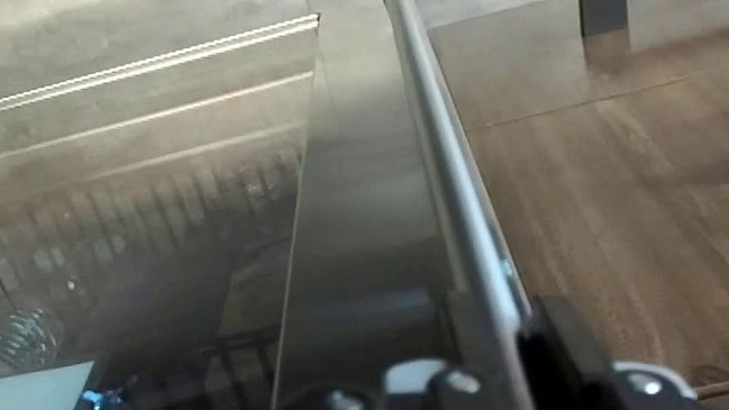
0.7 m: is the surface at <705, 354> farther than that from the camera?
No
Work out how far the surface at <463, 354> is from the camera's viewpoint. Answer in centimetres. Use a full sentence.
Looking through the camera, the surface at <463, 354> is about 15.6 cm away.
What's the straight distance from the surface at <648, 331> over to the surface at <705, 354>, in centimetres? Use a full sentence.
The surface at <648, 331> and the surface at <705, 354> sit about 2.3 cm from each other.
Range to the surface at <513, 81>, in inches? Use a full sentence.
From the viewpoint of this photo, the surface at <513, 81> is 23.8 in away.
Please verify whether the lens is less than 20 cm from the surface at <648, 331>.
No
